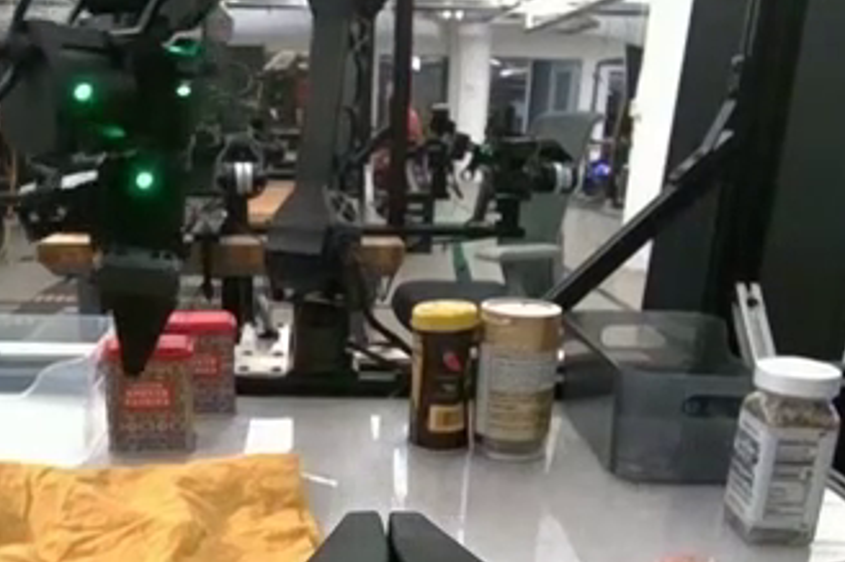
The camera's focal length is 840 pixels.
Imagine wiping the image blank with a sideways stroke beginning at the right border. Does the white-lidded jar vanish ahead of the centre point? yes
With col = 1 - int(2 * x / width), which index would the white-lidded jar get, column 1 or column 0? column 0
